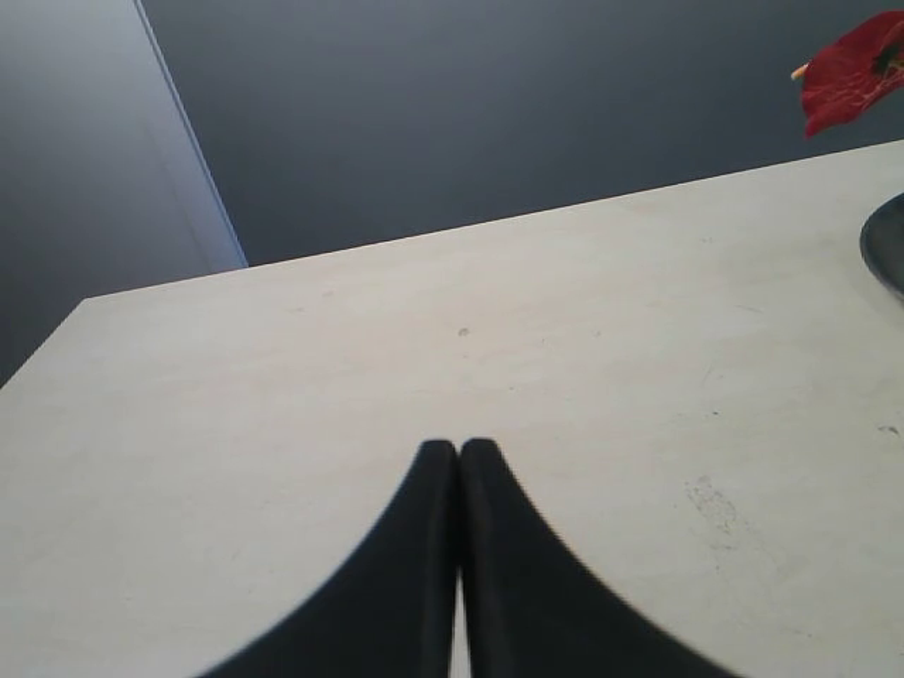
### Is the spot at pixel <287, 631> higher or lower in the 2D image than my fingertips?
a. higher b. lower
b.

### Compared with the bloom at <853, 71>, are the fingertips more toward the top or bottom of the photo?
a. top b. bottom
b.

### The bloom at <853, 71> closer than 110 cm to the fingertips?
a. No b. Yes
b.

